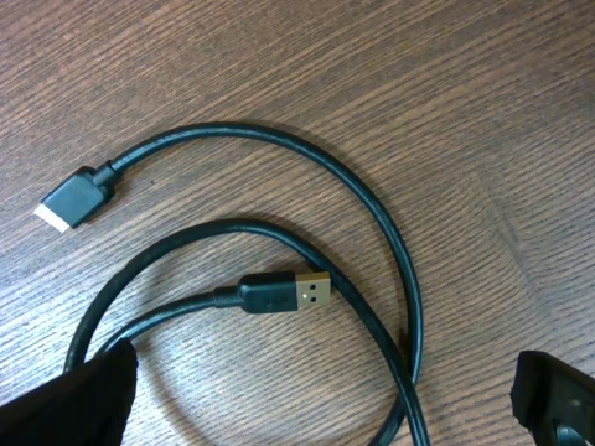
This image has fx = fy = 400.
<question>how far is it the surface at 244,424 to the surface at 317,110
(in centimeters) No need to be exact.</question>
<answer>12 centimetres</answer>
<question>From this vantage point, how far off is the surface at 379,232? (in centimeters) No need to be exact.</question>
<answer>15 centimetres</answer>
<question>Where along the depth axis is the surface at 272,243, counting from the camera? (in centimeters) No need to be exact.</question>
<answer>15 centimetres</answer>
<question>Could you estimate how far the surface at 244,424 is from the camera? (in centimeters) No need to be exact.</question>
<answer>15 centimetres</answer>
